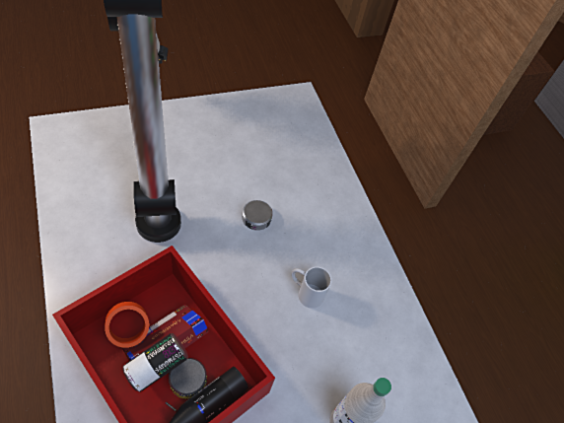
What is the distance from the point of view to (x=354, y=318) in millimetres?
1325

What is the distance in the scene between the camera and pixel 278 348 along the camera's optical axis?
4.121 feet

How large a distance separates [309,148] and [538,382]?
52.98 inches

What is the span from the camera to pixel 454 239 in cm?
237.0

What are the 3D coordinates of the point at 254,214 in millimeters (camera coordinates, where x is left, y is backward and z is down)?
(75, -1426, 8)

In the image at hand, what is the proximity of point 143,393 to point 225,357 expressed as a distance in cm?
19.9

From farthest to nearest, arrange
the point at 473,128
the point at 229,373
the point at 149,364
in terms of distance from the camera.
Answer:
the point at 473,128 > the point at 229,373 > the point at 149,364

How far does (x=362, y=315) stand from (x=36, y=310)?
4.219ft

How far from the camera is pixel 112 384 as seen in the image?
115.9 cm

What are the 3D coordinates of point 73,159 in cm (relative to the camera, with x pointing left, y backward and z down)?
(60.4, -149.7, -15.1)

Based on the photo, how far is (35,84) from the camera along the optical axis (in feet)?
8.46

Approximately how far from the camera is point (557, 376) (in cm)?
205.2

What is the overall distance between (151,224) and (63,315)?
326 mm

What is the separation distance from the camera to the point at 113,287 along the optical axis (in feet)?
3.87

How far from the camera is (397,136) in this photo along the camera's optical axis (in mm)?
2553

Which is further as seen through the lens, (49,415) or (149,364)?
(49,415)

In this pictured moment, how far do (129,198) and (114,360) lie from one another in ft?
1.51

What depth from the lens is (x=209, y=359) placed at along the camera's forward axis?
3.994ft

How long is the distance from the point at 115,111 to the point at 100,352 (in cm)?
77.4

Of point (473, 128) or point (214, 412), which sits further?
point (473, 128)

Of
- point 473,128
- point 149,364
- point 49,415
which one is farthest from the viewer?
point 473,128

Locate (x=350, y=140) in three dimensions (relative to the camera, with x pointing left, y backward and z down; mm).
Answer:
(-354, -2638, -366)

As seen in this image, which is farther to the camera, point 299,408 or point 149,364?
point 299,408
